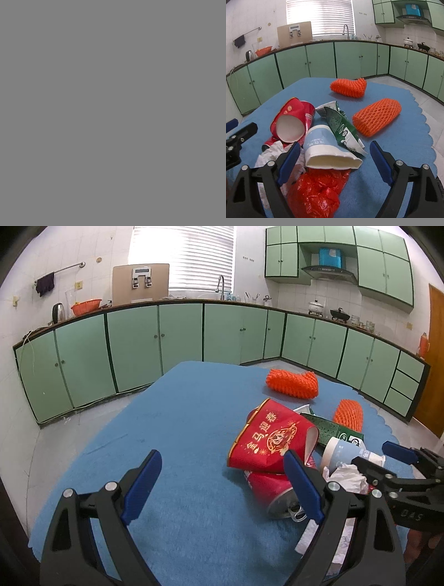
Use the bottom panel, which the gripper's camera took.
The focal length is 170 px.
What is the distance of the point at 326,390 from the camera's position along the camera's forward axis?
1.287ft

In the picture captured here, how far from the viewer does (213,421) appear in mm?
276

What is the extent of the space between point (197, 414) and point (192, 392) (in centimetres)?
8.1

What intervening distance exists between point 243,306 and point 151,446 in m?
1.83

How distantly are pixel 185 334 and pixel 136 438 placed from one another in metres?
1.39

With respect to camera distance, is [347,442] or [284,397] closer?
[347,442]

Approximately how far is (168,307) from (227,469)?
1423 mm

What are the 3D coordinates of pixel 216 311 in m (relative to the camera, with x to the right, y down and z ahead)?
(-0.073, -0.936, 1.463)

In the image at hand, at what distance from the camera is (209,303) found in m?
1.39

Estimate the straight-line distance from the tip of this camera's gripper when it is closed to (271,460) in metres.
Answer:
0.05

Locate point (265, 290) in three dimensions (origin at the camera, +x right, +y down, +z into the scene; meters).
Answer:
(0.694, -1.980, 2.303)

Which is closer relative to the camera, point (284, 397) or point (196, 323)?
point (284, 397)

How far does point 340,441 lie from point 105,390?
151.7 centimetres

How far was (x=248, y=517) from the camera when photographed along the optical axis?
5.60 inches

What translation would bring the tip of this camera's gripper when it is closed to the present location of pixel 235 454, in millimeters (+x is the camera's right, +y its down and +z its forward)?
(13, 15, 46)

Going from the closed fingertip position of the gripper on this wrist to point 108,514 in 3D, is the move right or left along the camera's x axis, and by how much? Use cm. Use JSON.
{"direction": "left", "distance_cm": 4.8}

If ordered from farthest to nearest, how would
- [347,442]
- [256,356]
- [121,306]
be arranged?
[256,356] → [121,306] → [347,442]

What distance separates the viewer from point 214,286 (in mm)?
1826

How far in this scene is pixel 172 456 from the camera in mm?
208

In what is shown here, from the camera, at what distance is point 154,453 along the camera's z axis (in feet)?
0.33

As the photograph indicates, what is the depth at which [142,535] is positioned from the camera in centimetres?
11.5

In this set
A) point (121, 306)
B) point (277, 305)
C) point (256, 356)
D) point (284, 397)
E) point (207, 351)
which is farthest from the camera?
point (277, 305)

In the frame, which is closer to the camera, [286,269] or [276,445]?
[276,445]

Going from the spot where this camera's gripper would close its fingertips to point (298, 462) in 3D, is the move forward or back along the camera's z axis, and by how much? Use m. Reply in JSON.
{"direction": "back", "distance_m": 0.038}

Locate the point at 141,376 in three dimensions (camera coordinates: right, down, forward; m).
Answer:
(-0.715, -0.277, 1.340)

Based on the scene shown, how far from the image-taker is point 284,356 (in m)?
2.39

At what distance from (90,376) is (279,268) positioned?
285.8 cm
